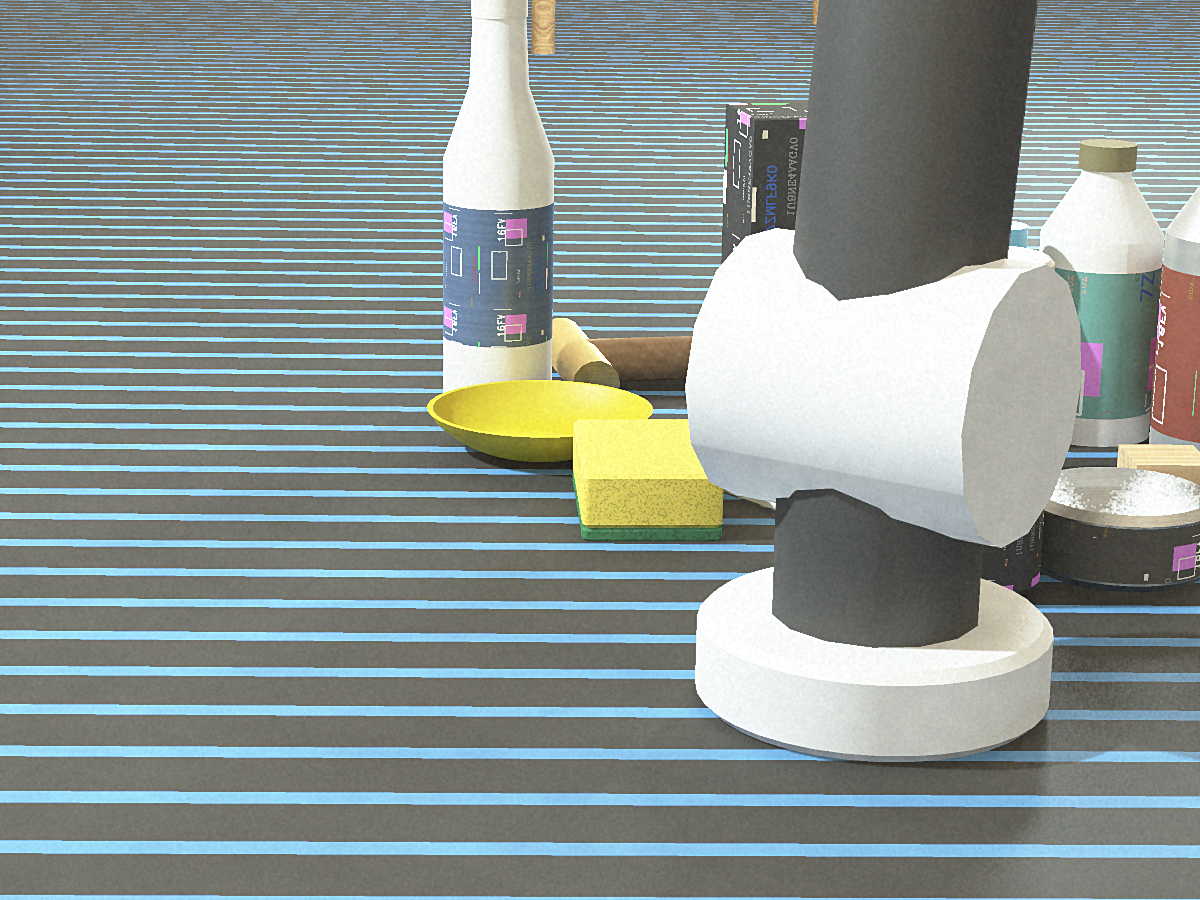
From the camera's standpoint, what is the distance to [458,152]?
1327 mm

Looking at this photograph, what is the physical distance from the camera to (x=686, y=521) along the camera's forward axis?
1148 mm

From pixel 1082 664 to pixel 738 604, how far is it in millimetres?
149

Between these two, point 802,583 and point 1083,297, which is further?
point 1083,297

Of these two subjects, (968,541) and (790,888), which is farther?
(968,541)

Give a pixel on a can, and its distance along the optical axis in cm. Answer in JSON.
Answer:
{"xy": [1122, 530], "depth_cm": 108.0}

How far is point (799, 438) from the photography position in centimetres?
89.8

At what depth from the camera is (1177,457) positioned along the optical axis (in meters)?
1.170

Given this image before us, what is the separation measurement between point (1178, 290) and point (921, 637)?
420 millimetres

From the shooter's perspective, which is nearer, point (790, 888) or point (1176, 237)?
point (790, 888)

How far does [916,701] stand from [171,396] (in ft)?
2.044

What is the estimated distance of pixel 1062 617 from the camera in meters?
1.057

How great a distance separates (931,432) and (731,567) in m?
0.263

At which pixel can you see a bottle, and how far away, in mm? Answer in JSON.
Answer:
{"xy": [498, 214], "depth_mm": 1324}

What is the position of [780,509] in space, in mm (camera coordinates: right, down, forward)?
(68, 22, 934)

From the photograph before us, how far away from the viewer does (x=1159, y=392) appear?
4.234 feet

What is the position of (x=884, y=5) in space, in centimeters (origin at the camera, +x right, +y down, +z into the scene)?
(10.0, -15.6, 87.4)

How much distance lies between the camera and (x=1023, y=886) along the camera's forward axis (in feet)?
2.638

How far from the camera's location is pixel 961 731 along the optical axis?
0.900m
